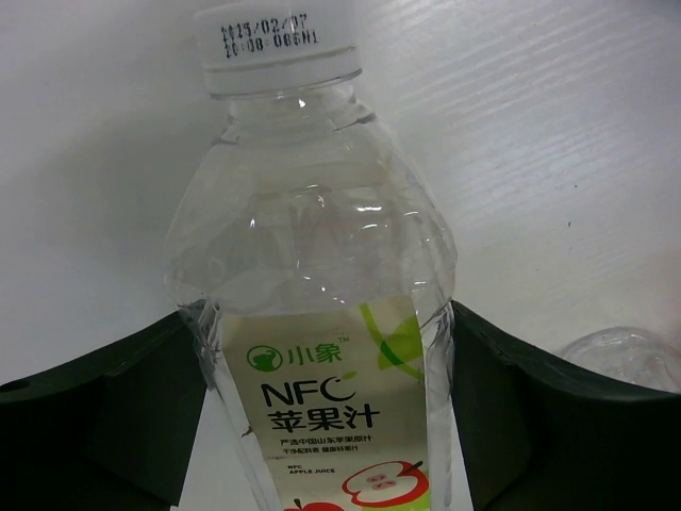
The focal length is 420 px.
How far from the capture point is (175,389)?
0.369 ft

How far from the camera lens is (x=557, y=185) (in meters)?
0.170

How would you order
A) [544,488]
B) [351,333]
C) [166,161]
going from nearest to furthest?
[544,488] < [351,333] < [166,161]

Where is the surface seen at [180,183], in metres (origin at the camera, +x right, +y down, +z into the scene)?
(-0.067, -0.029, 0.168)

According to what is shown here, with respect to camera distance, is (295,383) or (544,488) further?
(295,383)

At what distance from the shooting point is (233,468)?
269 millimetres

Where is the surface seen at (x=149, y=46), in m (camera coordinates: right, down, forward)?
(-0.067, -0.072, 0.143)

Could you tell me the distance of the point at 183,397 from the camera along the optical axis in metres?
0.118

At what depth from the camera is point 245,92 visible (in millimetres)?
145

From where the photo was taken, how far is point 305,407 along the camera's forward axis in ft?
0.389

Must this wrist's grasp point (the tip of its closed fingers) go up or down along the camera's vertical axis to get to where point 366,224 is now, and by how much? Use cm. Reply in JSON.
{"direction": "up", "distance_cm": 3.1}

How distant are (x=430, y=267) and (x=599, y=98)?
0.297 ft

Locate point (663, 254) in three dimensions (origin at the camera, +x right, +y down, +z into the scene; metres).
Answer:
(0.145, 0.000, 0.188)

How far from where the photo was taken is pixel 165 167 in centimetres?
16.5

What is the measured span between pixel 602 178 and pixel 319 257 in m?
0.119

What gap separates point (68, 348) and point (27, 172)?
0.096 m

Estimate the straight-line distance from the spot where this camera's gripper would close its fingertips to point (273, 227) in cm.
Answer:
3.6

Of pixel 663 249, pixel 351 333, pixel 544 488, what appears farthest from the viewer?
pixel 663 249

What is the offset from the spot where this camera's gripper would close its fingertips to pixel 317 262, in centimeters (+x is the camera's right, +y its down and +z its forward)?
(-0.3, -1.6, 0.7)

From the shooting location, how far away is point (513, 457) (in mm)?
82

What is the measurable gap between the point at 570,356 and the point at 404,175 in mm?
138

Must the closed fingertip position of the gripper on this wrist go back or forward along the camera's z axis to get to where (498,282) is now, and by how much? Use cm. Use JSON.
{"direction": "forward", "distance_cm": 4.6}

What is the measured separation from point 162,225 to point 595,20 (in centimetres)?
18.0

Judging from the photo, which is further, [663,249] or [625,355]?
[625,355]

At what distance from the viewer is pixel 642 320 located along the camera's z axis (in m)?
0.207

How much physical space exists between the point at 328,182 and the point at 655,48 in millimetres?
124
